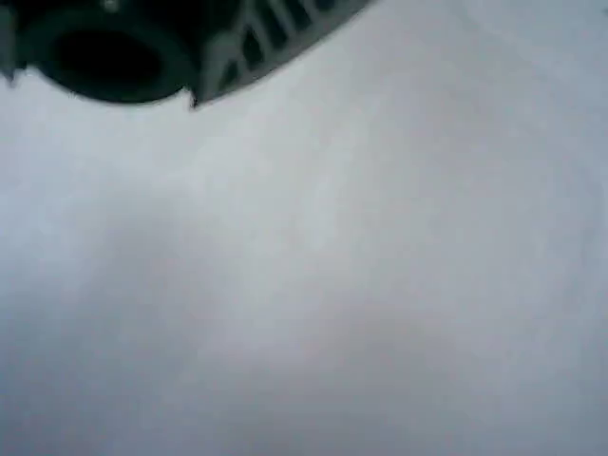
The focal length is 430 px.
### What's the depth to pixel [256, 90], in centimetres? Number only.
15

